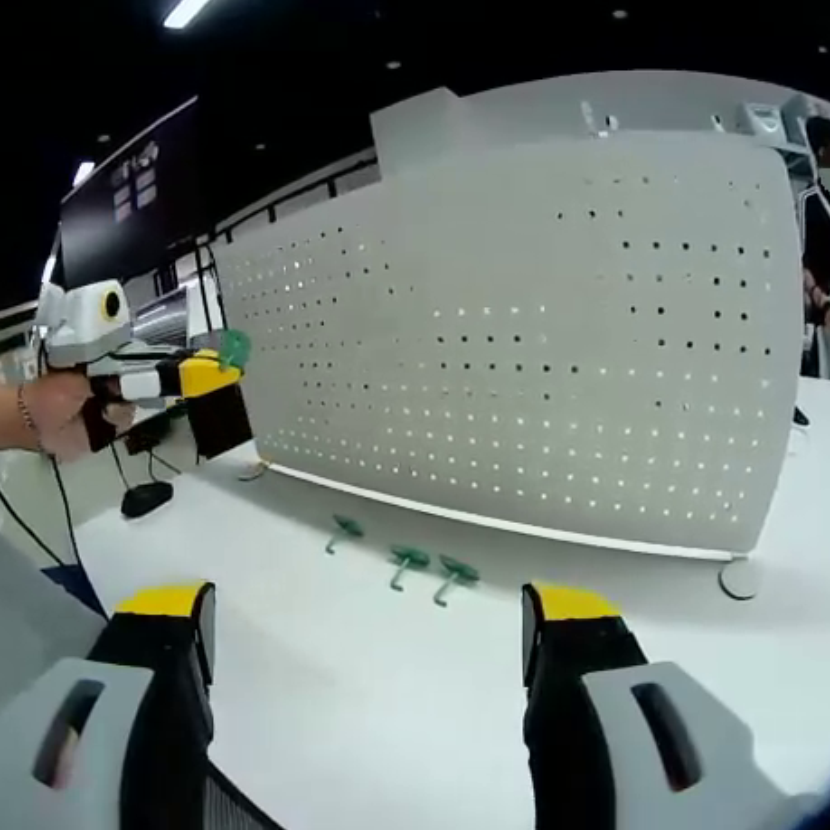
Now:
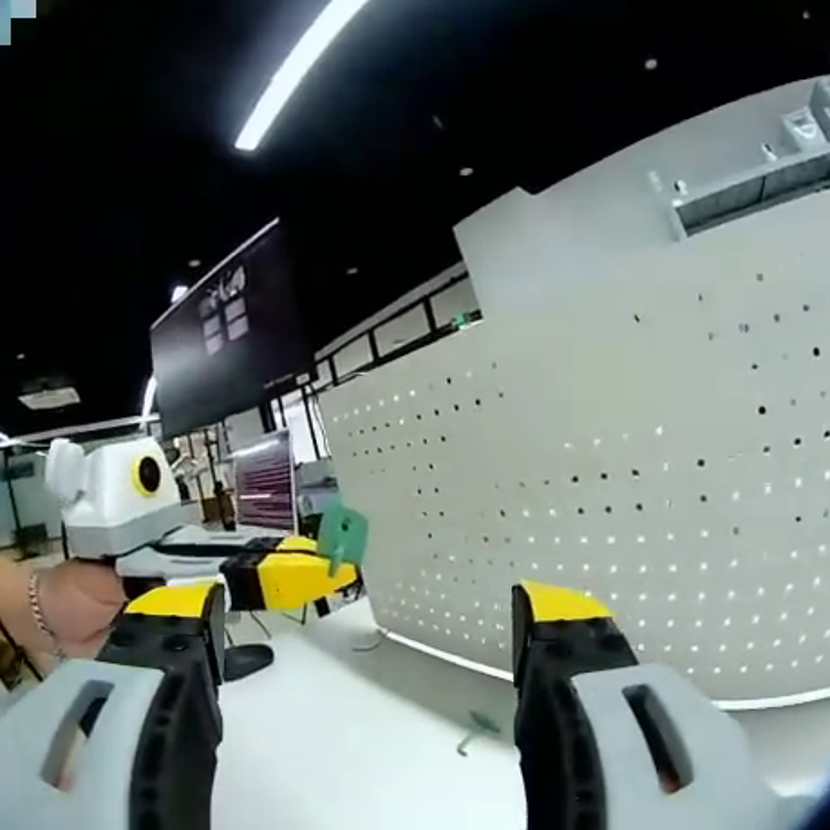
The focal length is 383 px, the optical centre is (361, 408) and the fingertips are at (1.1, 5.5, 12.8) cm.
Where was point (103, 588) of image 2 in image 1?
[76, 387]
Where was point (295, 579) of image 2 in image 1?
[202, 374]
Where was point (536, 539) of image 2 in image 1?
[416, 386]
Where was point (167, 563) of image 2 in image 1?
[120, 366]
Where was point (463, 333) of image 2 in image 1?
[362, 193]
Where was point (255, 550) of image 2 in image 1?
[178, 356]
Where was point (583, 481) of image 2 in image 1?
[468, 341]
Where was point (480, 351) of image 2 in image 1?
[377, 213]
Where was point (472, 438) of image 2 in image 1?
[364, 292]
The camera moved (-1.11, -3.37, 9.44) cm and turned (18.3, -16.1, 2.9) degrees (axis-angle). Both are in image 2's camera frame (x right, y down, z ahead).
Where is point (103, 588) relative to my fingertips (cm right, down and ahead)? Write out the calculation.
Same point in image 1: (76, 387)
Lens distortion: too large to triangulate
Estimated depth ≈ 16.7 cm
Right of the camera ≈ -15.0 cm
Down from the camera ≈ 10.5 cm
Offset = (right, down, depth) − fingertips = (-15.0, 10.5, 16.7) − (1.1, 5.5, 12.8) = (-16.1, 5.0, 3.9) cm
If I closed now, would that point be between the fingertips? no
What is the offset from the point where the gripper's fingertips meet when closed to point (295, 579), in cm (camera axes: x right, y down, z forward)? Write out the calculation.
Same point in image 1: (202, 374)
Lens distortion: too large to triangulate
Estimated depth ≈ 17.3 cm
Right of the camera ≈ -3.2 cm
Down from the camera ≈ 8.4 cm
Offset = (right, down, depth) − fingertips = (-3.2, 8.4, 17.3) − (1.1, 5.5, 12.8) = (-4.3, 2.9, 4.5) cm
If I closed now, would that point be between the fingertips? no
